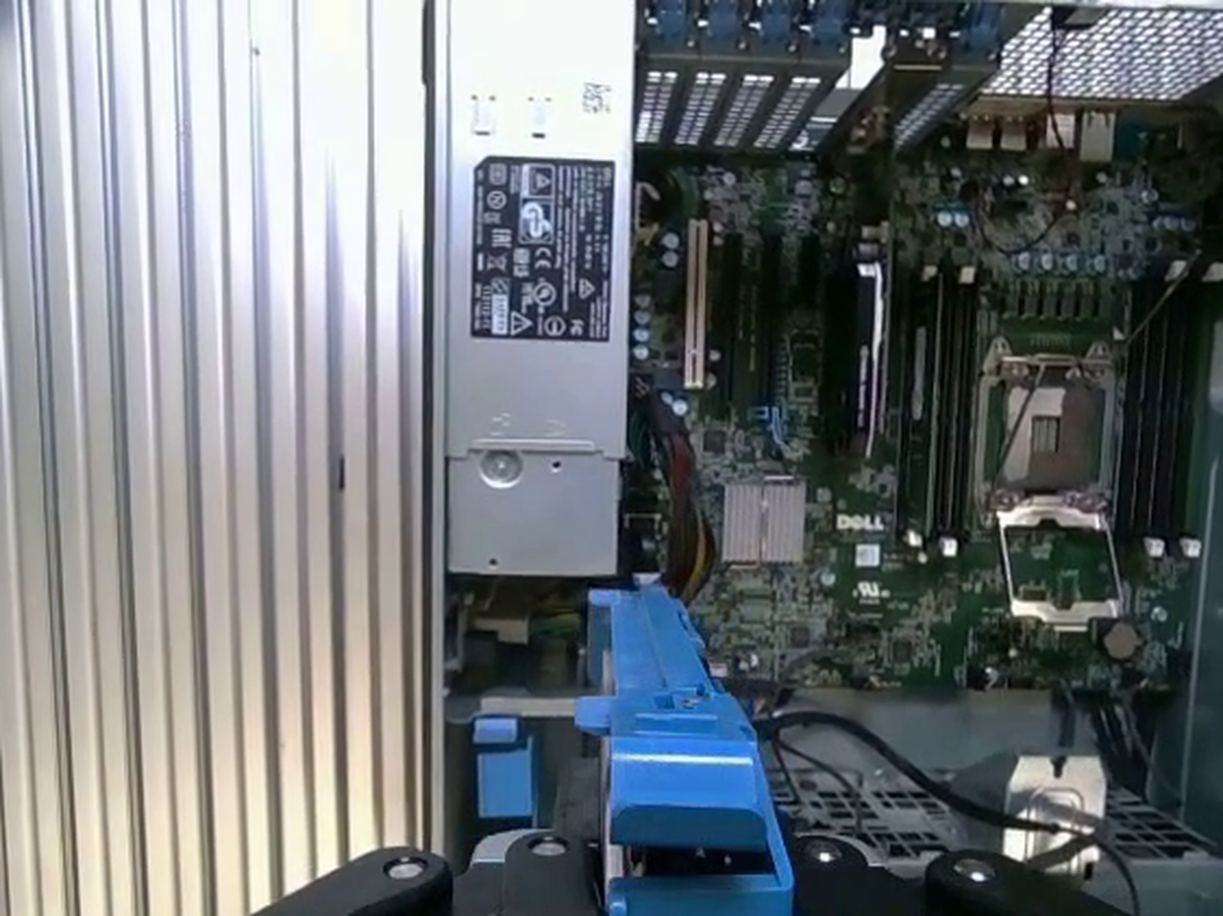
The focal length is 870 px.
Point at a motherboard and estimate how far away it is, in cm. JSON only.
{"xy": [928, 360], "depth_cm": 46.6}
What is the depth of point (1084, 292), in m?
0.467
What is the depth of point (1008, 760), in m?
0.416
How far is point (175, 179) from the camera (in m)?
0.471
